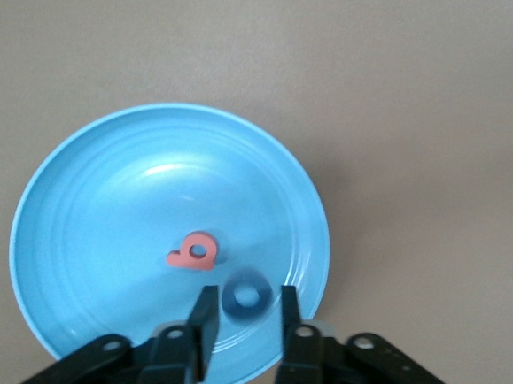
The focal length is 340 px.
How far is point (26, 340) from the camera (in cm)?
23.7
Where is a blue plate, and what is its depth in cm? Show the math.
Position in the image: (156, 173)
Opposite edges: (16, 213), (328, 264)
Span in the image = √((328 - 16)² + (264 - 213)²) = 316 px
Actual span ≈ 19.5 cm
Depth = focal length × actual span / span in the image = 340 × 19.5 / 316 = 21.0 cm
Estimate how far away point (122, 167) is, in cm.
22.6
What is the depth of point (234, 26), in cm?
23.1
